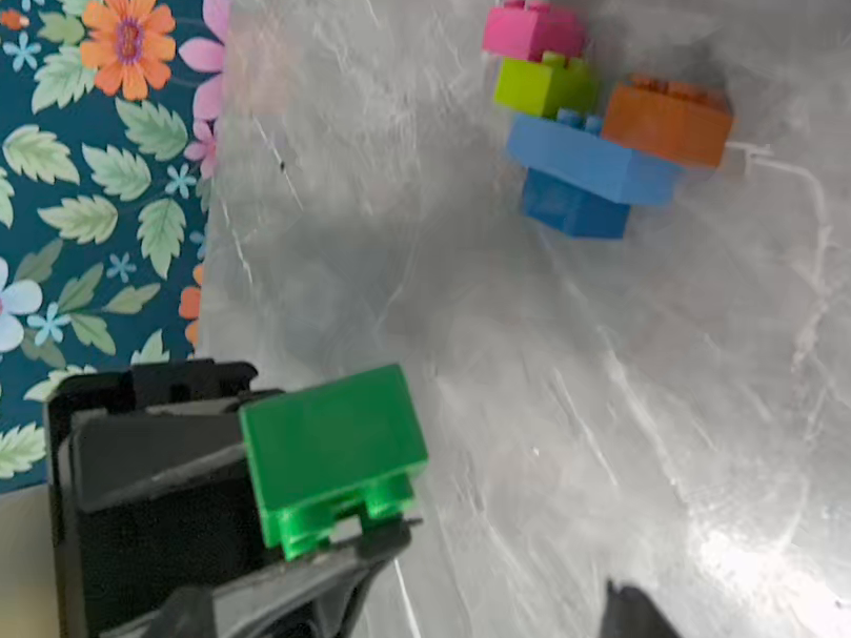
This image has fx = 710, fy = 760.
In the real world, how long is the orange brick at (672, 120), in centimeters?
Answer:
4.2 cm
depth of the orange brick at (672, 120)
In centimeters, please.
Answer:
24.2 cm
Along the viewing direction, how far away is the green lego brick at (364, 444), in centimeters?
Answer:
13.9 cm
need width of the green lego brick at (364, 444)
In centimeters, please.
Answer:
3.4 cm
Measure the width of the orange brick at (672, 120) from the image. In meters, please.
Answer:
0.025 m
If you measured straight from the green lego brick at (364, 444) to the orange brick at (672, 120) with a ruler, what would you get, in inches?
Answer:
6.4 in
